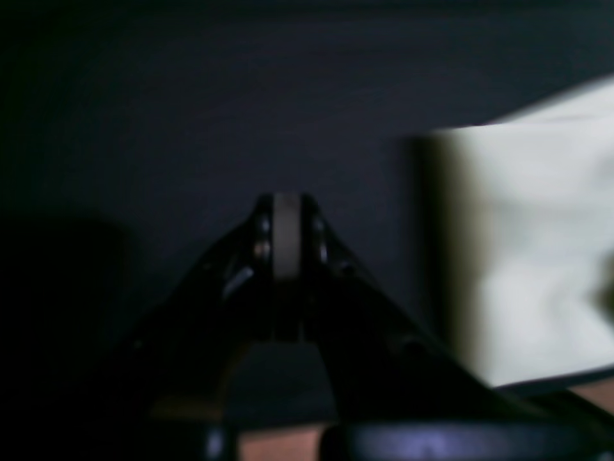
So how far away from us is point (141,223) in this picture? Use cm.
approx. 17.2 centimeters
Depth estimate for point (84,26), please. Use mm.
approx. 157 millimeters
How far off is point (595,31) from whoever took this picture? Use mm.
approx. 213 millimeters
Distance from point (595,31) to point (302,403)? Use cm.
approx. 27.8 centimeters
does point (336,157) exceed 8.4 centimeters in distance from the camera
yep
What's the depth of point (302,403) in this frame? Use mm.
approx. 205 millimeters
